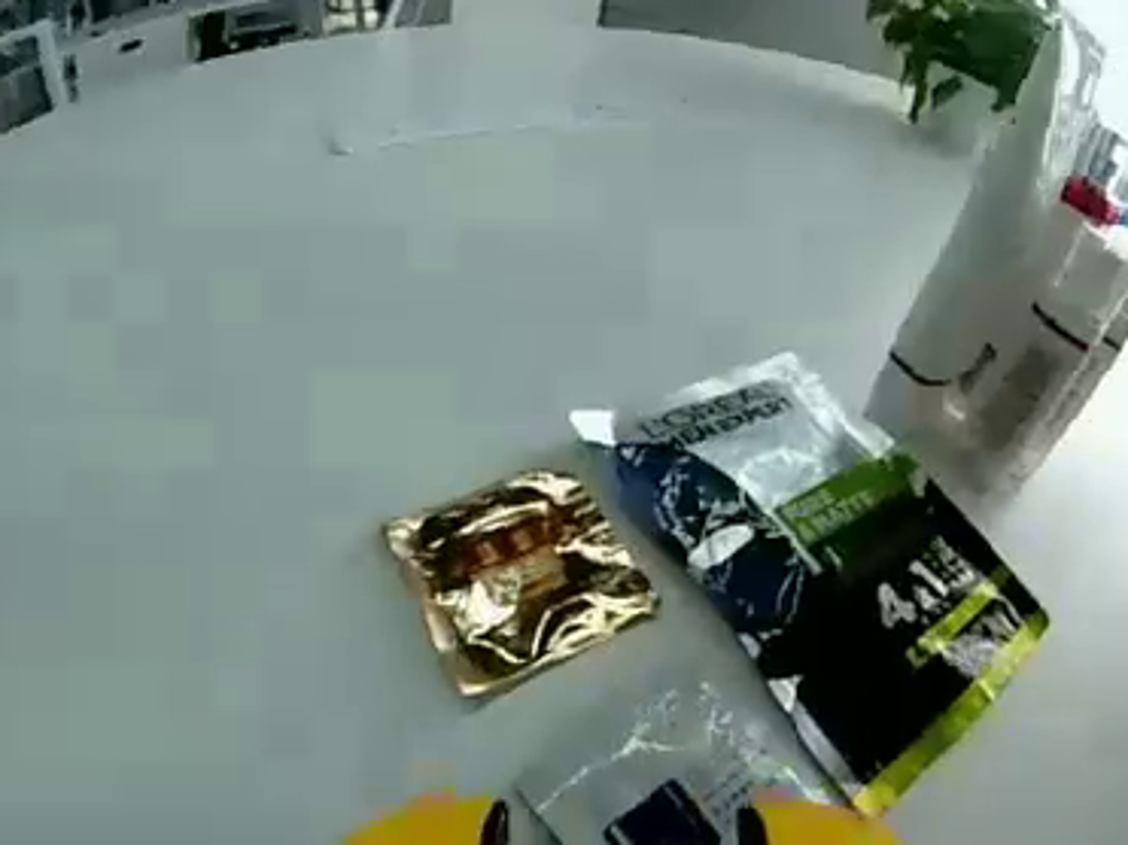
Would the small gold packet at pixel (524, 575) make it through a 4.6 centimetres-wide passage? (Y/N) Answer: N.
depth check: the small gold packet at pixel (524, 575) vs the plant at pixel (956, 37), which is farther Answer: The plant.
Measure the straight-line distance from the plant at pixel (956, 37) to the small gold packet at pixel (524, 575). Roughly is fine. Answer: 97 centimetres.
